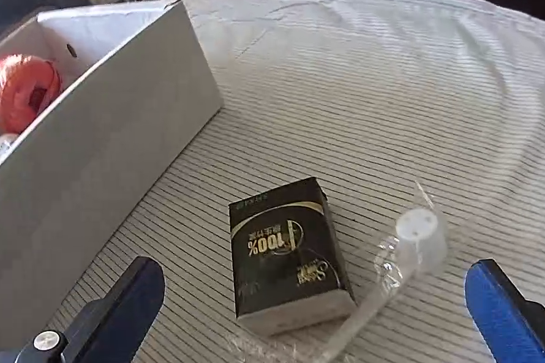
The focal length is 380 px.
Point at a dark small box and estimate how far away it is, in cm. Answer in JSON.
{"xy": [290, 275], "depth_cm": 15.7}
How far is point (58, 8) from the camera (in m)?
0.81
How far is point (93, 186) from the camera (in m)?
0.21
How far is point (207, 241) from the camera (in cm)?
21.9
